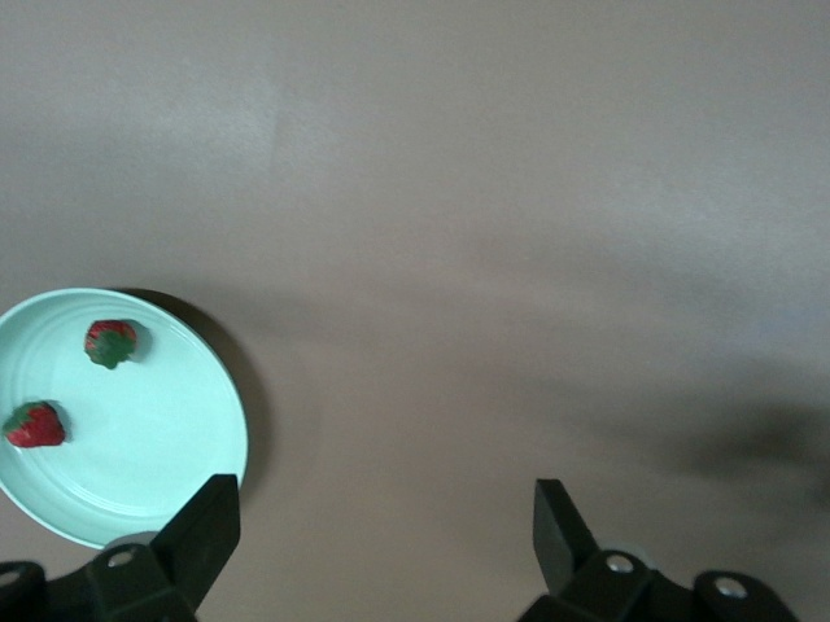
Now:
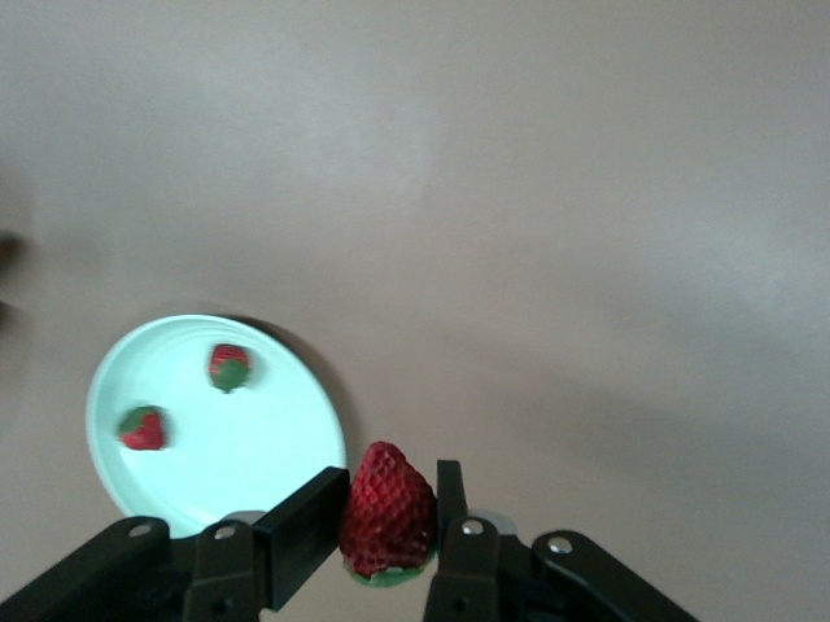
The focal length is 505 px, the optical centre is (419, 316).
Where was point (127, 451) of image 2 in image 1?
[22, 450]
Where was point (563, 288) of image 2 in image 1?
[435, 201]
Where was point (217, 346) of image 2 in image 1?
[95, 322]
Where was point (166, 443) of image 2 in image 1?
[64, 437]
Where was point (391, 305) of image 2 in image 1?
[267, 249]
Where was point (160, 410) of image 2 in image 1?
[50, 403]
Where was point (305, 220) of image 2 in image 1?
[163, 175]
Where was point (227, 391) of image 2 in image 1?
[113, 367]
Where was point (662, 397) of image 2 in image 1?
[553, 297]
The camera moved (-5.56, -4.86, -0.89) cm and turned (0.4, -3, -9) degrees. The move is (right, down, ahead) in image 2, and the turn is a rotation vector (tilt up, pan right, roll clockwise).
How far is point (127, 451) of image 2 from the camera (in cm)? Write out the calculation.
In image 1: (22, 450)
Lens distortion: small
Without the rotation = (22, 450) rotated by (-0.4, 3, 9) degrees = (47, 389)
Parallax in x = 47 − 127 = -80 px
Pixels from centre = 47 − 419 = -372 px
Depth = (focal length × move right − pixels from centre × move ahead) / parallax = (505 × (-5.56) − (-372) × (-0.89)) / (-80) = (-2807.8 − 331.08) / (-80) = -3138.88 / (-80) = 39.2 cm
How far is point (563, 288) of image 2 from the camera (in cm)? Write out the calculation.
In image 1: (435, 201)
Lens distortion: small
Without the rotation = (435, 201) rotated by (-0.4, 3, 9) degrees = (479, 210)
Parallax in x = 479 − 563 = -84 px
Pixels from centre = 479 − 419 = 60 px
Depth = (focal length × move right − pixels from centre × move ahead) / parallax = (505 × (-5.56) − 60 × (-0.89)) / (-84) = (-2807.8 − (-53.4)) / (-84) = -2754.4 / (-84) = 32.8 cm
